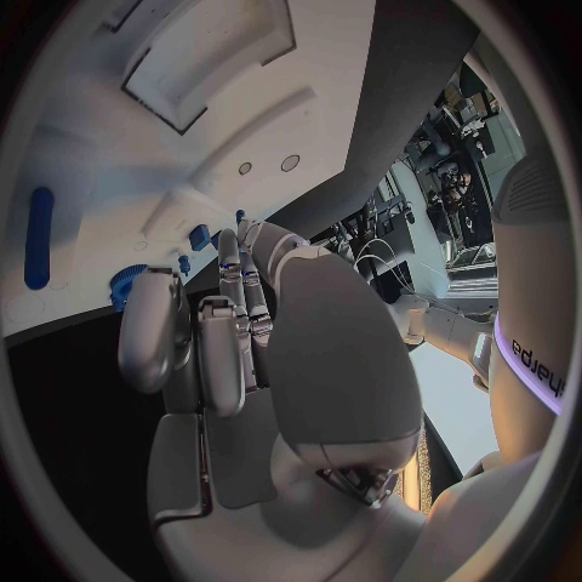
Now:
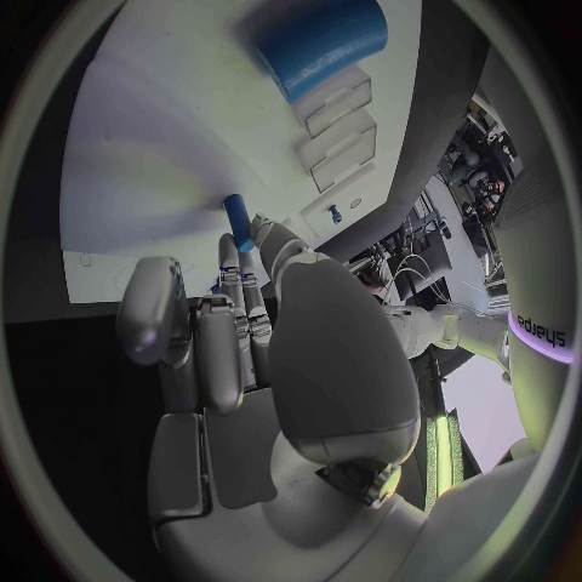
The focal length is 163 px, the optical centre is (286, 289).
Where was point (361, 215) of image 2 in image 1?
[311, 185]
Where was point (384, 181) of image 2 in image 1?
[340, 135]
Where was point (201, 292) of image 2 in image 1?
[103, 302]
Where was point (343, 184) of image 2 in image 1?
[258, 128]
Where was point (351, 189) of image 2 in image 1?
[275, 138]
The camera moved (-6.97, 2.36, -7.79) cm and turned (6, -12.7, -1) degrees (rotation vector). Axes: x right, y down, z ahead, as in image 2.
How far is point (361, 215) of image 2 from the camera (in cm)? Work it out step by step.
Same point in image 1: (311, 185)
Lens distortion: too large to triangulate
Depth ≈ 30.6 cm
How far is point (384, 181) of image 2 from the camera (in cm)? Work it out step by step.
Same point in image 1: (340, 135)
Lens distortion: too large to triangulate
Depth ≈ 22.1 cm
